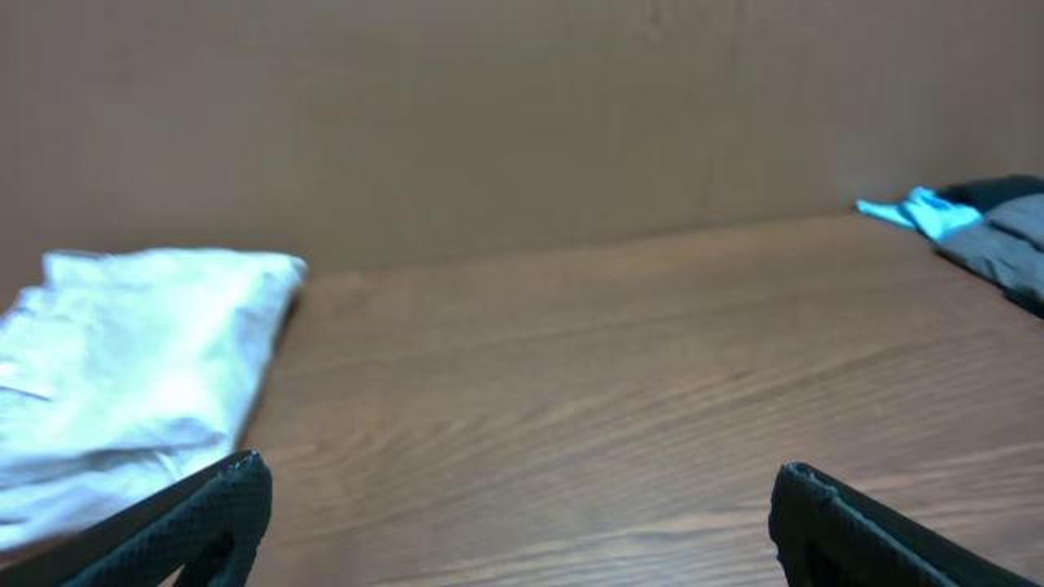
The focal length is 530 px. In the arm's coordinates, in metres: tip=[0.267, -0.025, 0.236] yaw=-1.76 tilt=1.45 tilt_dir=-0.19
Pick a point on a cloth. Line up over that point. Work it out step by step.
Cloth: at (139, 339)
Where the gripper would land: below the picture
Gap right in the picture ≈ -0.308 m
Gap up in the picture ≈ 0.269 m
Picture right, in the arm's axes = (cos(yaw), sin(yaw)) = (cos(-1.76), sin(-1.76)) = (-0.188, -0.982)
Picture up, in the arm's axes = (-sin(yaw), cos(yaw)) = (0.982, -0.188)
Move = gap right * picture right + gap up * picture up = -0.308 * (-0.188, -0.982) + 0.269 * (0.982, -0.188) = (0.322, 0.252) m
New position = tip + move = (0.267, -0.025) + (0.322, 0.252) = (0.589, 0.227) m
Length of the move = sqrt(0.322^2 + 0.252^2) = 0.409 m
Lined up already (within 0.02 m)? 0.409 >= 0.02, so no
